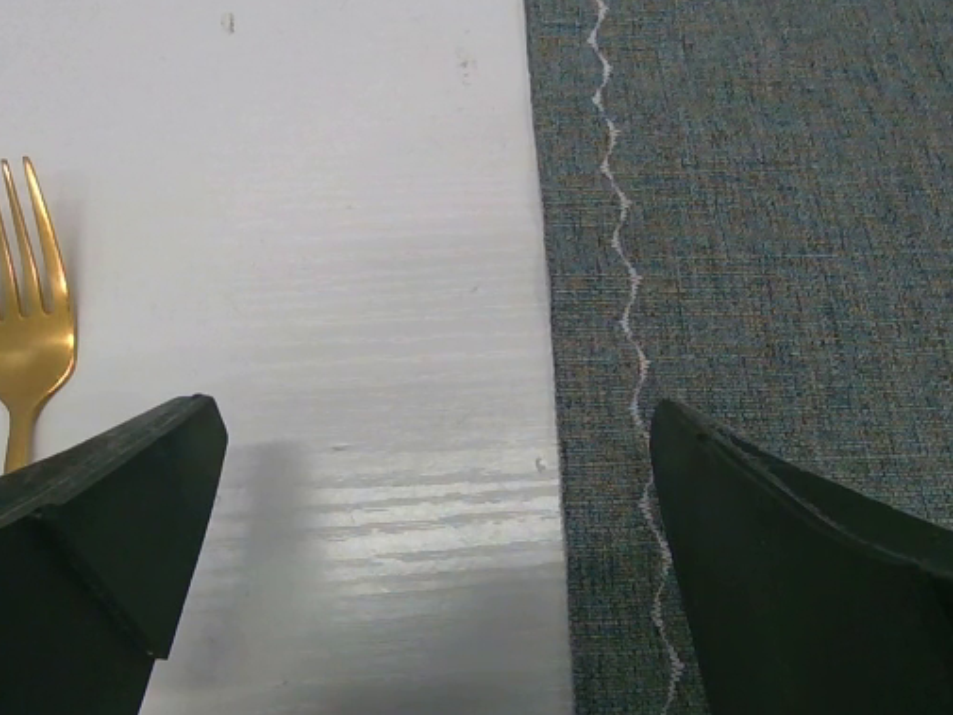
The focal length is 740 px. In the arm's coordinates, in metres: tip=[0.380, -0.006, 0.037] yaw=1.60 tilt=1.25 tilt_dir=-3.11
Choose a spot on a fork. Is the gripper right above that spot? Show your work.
Fork: at (23, 306)
Going straight down, the gripper lands at: (441, 443)
Gap right in the image: about -0.109 m
Gap up in the image: about 0.034 m
Image right, in the arm's axes = (cos(yaw), sin(yaw)) = (cos(1.60), sin(1.60)) = (-0.029, 1.000)
Image up, in the arm's axes = (-sin(yaw), cos(yaw)) = (-1.000, -0.029)
Move = gap right * image right + gap up * image up = -0.109 * (-0.029, 1.000) + 0.034 * (-1.000, -0.029) = (-0.031, -0.110) m
Target = tip + move = (0.380, -0.006) + (-0.031, -0.110) = (0.349, -0.116) m
Length of the move = sqrt((-0.031)^2 + (-0.110)^2) = 0.114 m
Lined up (within 0.02 m)? 0.114 >= 0.02, so no
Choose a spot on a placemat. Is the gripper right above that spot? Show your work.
Placemat: at (825, 153)
Going straight down, the gripper lands at: (441, 443)
Gap right in the image: about 0.105 m
Gap up in the image: about 0.081 m
Image right, in the arm's axes = (cos(yaw), sin(yaw)) = (cos(1.60), sin(1.60)) = (-0.029, 1.000)
Image up, in the arm's axes = (-sin(yaw), cos(yaw)) = (-1.000, -0.029)
Move = gap right * image right + gap up * image up = 0.105 * (-0.029, 1.000) + 0.081 * (-1.000, -0.029) = (-0.084, 0.103) m
Target = tip + move = (0.380, -0.006) + (-0.084, 0.103) = (0.296, 0.097) m
Length of the move = sqrt((-0.084)^2 + 0.103^2) = 0.133 m
Lined up (within 0.02 m)? 0.133 >= 0.02, so no
